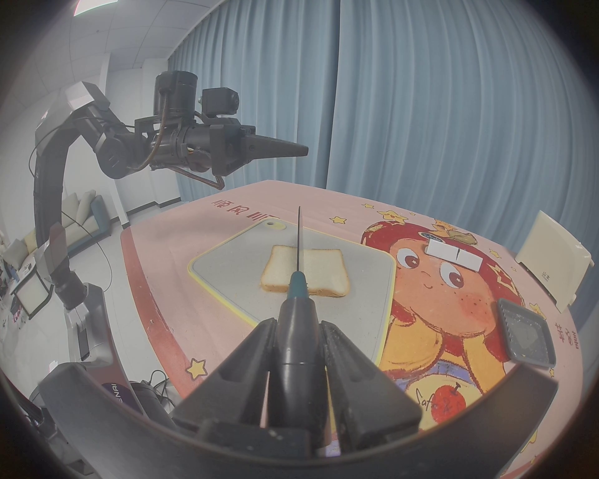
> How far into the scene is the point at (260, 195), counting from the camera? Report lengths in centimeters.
48.9 cm
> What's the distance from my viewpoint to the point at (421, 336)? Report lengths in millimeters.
126 mm
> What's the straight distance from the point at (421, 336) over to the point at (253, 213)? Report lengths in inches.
14.4 in
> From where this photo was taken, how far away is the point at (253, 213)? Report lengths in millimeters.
364 mm
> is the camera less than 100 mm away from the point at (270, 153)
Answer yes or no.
No
